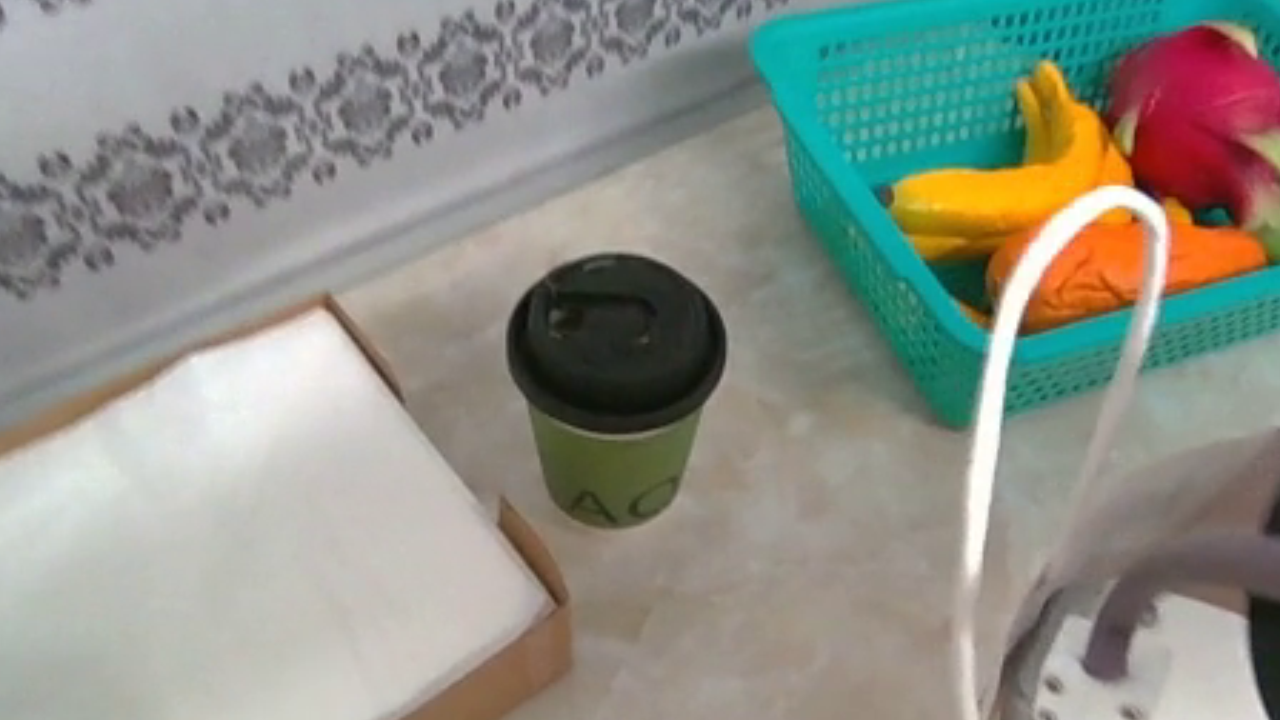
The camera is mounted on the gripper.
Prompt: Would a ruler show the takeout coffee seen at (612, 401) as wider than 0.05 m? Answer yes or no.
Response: yes

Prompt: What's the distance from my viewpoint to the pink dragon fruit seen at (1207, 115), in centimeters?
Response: about 63.7 cm

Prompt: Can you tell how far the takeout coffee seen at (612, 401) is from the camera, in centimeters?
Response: about 43.3 cm

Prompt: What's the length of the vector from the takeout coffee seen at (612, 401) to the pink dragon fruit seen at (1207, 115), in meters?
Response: about 0.411 m

